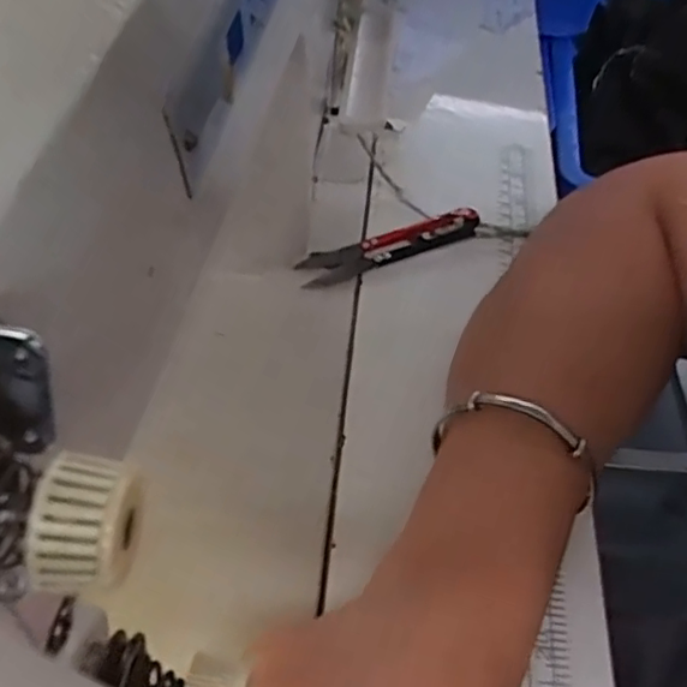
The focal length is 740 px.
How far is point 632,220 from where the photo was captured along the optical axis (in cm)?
32.5

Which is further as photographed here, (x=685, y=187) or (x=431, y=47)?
(x=431, y=47)

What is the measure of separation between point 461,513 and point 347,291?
15.7 centimetres

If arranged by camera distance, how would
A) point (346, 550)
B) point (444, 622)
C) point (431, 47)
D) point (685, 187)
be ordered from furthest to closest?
point (431, 47) → point (685, 187) → point (346, 550) → point (444, 622)

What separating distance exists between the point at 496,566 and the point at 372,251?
19.9 centimetres

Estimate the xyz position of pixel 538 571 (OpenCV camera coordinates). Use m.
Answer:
(0.066, 0.077, 0.248)

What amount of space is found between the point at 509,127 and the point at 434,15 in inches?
6.50

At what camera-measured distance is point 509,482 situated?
26.4 centimetres

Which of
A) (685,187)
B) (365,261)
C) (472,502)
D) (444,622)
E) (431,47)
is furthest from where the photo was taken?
(431,47)

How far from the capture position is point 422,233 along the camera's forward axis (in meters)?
0.420

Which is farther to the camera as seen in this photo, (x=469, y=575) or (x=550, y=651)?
(x=550, y=651)

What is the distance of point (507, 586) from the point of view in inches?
9.55

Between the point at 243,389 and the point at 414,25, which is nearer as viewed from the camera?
the point at 243,389

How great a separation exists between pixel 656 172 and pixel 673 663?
0.918 ft

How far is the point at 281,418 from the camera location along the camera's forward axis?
13.35 inches

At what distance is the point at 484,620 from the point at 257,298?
0.656 feet

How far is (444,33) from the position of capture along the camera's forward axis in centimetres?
54.5

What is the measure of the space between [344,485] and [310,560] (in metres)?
0.038

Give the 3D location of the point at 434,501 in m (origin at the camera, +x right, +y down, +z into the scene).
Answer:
(0.033, 0.057, 0.268)

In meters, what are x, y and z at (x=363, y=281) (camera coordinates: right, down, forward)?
(0.010, -0.033, 0.388)

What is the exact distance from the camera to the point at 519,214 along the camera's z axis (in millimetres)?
432

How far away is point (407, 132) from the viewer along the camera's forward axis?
0.454 m

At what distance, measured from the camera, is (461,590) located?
240mm
